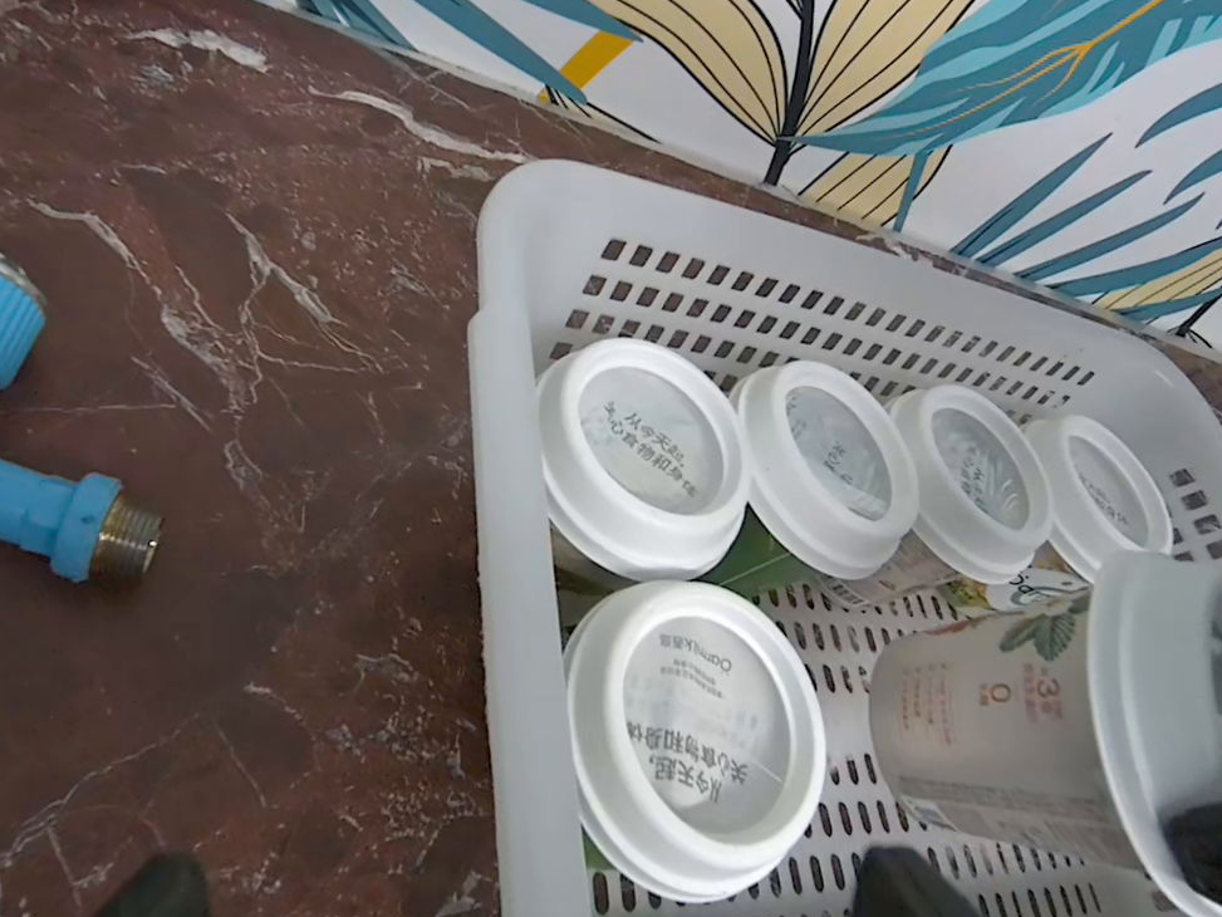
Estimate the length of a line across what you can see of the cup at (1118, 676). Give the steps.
True span ≈ 6.8 cm
Opposite edges: (1056, 852), (1162, 555)
Span in the image = √((1162 - 1056)² + (852 - 555)²) = 315 px
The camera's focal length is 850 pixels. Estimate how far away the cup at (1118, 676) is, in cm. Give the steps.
Depth = focal length × true span / span in the image = 850 × 6.8 / 315 = 18.3 cm
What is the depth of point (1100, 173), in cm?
56.7
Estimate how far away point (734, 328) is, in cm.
31.1
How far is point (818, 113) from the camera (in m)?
0.51
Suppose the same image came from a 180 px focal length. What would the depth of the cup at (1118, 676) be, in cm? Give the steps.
Depth = focal length × true span / span in the image = 180 × 6.8 / 315 = 3.9 cm
